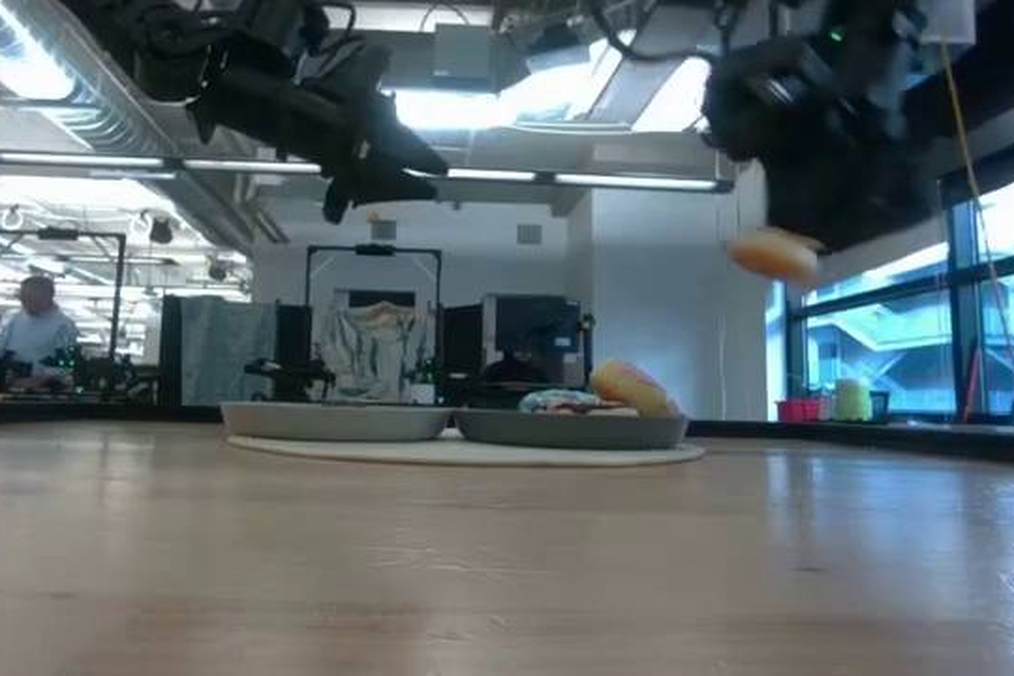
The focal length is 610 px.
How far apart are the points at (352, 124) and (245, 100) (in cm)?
10.1
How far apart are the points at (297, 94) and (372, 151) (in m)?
0.082
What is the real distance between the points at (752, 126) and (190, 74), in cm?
42.3
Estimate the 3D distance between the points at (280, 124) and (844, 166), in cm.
39.7
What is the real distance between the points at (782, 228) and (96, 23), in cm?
51.8
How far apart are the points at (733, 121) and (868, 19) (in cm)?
8.6
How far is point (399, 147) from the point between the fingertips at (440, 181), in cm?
5.4
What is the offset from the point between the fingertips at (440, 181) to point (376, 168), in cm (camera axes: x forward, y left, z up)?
1.5, 5.9, 1.6
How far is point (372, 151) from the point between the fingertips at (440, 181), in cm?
7.8
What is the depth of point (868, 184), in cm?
36.1
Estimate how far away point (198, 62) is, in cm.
49.2
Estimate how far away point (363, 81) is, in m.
0.452
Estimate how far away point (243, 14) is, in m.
0.527
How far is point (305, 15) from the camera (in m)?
0.537
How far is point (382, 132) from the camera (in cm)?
51.9
